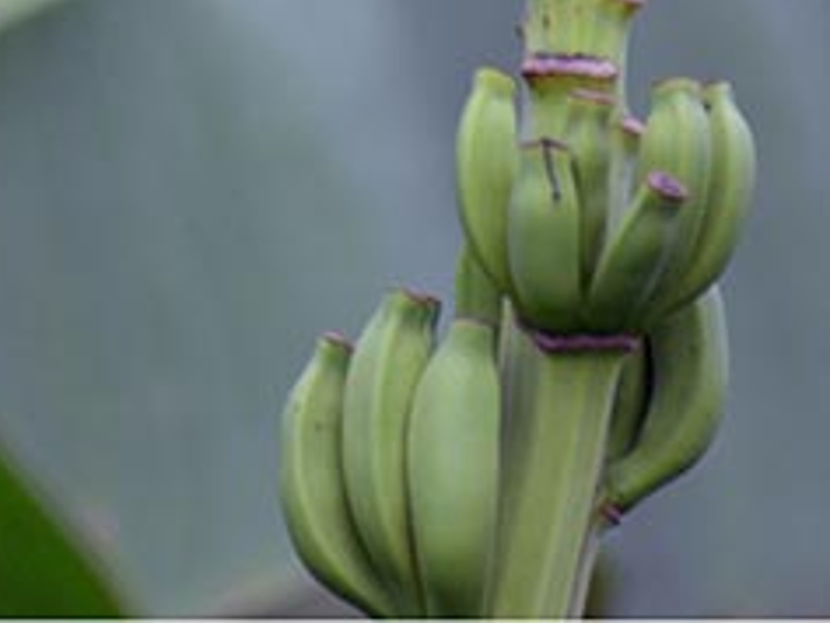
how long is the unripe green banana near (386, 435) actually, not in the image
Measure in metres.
about 0.082 m

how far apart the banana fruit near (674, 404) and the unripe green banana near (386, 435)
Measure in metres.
about 0.074 m

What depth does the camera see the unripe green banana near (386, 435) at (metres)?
about 1.188 m

